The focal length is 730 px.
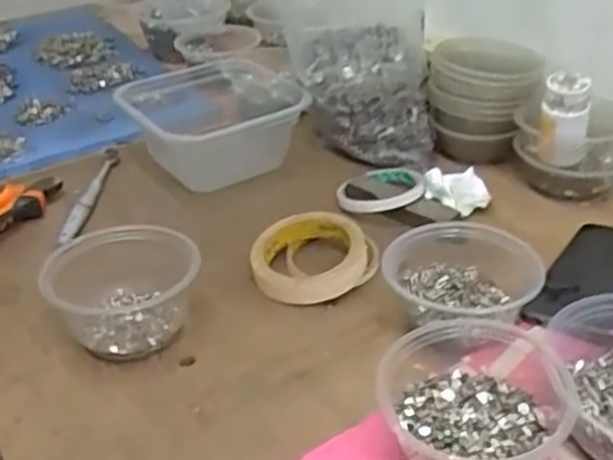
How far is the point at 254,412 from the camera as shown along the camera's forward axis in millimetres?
508

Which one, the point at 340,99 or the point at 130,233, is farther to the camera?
the point at 340,99

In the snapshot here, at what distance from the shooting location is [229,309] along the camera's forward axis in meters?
0.609

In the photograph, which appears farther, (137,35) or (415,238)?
(137,35)

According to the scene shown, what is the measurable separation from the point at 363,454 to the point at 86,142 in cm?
53.5

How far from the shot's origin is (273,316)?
0.601 m

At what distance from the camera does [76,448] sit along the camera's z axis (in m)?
0.489

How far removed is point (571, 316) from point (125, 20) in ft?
3.060

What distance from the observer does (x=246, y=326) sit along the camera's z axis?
23.21 inches

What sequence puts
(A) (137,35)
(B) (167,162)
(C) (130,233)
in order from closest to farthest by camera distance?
(C) (130,233)
(B) (167,162)
(A) (137,35)

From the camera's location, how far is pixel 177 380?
0.535 meters

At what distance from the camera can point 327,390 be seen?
20.59 inches

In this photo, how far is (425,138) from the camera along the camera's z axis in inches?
30.89

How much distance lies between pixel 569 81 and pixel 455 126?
0.456 ft

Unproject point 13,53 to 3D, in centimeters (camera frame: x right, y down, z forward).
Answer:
(-43.0, -26.0, 108.9)

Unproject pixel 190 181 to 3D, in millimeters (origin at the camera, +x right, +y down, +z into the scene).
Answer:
(-121, -50, 766)

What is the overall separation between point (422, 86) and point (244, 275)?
306 millimetres

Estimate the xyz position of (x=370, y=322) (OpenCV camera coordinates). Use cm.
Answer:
(5.2, 7.4, 58.6)

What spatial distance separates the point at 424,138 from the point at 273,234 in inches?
9.14

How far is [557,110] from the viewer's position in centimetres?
67.0

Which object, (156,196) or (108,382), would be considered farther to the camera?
(156,196)

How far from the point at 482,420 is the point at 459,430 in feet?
0.055

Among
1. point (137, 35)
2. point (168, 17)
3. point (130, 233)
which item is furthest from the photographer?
point (137, 35)
